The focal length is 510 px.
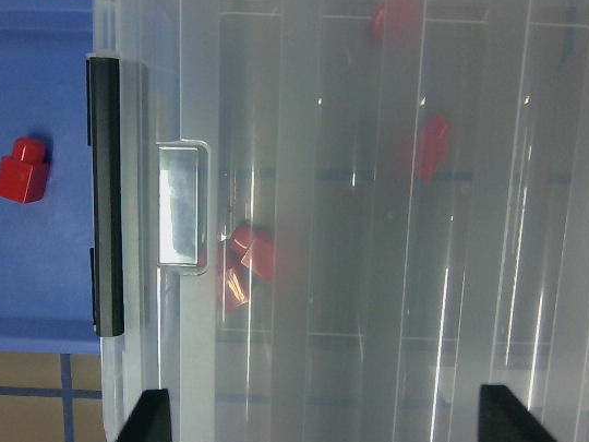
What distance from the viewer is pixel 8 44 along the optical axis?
458 mm

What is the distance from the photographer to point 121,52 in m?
0.295

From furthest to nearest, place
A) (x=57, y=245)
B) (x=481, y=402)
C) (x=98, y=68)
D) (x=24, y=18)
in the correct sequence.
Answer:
(x=57, y=245)
(x=24, y=18)
(x=98, y=68)
(x=481, y=402)

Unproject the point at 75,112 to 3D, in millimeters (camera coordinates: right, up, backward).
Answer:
(-206, 102, -470)

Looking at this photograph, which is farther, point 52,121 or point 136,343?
point 52,121

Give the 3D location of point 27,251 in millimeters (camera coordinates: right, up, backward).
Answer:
(-263, -30, -493)

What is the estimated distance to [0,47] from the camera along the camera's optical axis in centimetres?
45.8

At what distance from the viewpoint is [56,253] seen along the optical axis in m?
0.493

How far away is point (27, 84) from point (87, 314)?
229 millimetres

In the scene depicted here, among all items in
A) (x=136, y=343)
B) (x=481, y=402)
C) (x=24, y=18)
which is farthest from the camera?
(x=24, y=18)

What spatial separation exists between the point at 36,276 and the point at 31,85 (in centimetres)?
18.5

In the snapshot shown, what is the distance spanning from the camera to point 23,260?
19.48 inches

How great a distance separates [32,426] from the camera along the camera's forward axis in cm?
52.9

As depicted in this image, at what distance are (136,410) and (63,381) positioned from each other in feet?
1.480

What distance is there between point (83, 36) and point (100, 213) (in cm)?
23.6

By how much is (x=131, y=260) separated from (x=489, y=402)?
0.778ft

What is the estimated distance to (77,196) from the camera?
483 millimetres

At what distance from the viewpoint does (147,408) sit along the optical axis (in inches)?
5.15

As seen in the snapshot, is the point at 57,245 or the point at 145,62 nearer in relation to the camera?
the point at 145,62

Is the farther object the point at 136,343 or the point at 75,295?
the point at 75,295

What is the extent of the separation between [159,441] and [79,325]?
413mm

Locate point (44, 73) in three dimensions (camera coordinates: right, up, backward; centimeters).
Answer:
(-23.3, 13.7, -46.3)

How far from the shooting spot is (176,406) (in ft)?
1.176
